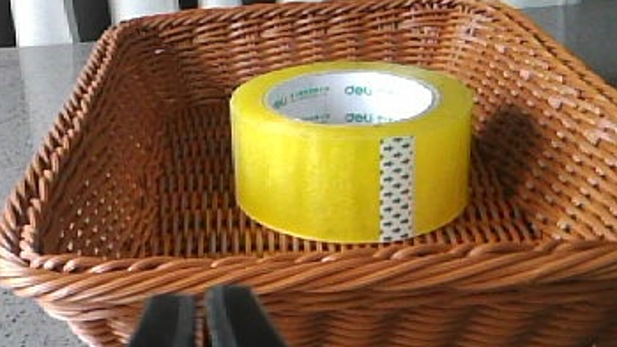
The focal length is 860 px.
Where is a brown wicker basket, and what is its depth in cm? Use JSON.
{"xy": [596, 218], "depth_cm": 33.7}
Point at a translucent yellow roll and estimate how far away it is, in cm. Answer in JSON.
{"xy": [349, 147], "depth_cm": 35.0}
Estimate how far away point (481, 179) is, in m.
0.428
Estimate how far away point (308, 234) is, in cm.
37.5
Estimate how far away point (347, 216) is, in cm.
36.2
